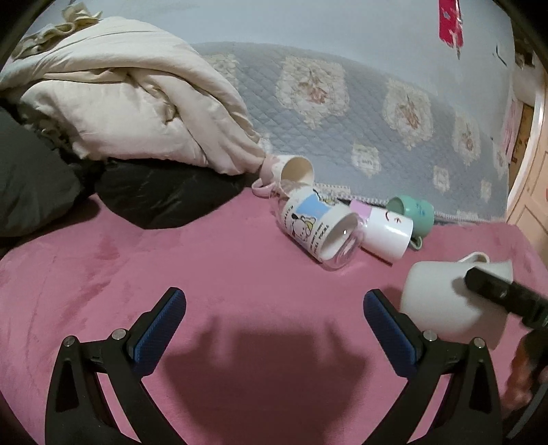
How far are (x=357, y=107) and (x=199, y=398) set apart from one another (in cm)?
62.8

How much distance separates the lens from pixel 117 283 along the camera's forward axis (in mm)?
193

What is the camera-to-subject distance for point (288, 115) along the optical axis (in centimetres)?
47.4

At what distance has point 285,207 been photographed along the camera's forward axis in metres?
0.281

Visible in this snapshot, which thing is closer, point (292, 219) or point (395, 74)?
point (292, 219)

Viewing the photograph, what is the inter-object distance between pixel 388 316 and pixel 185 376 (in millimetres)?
157

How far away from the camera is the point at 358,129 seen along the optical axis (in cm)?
47.5

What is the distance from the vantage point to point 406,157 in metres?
0.489

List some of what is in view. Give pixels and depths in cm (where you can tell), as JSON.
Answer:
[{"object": "cartoon dog sleeve", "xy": [319, 233], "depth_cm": 24.3}, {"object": "quilted blue floral bedspread", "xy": [343, 113], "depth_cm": 46.4}, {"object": "white mug", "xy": [445, 301]}]

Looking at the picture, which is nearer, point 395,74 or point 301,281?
point 301,281

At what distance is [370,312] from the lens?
0.100 metres

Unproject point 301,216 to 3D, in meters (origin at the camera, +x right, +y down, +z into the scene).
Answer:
(0.036, -0.015, 0.261)

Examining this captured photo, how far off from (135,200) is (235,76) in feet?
1.350

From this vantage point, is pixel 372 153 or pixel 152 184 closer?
pixel 152 184

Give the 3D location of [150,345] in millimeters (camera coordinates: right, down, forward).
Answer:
(-49, 47, 66)

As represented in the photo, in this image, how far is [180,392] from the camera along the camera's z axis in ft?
0.385

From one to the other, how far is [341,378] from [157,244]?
26.7 centimetres

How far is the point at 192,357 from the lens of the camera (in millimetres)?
147
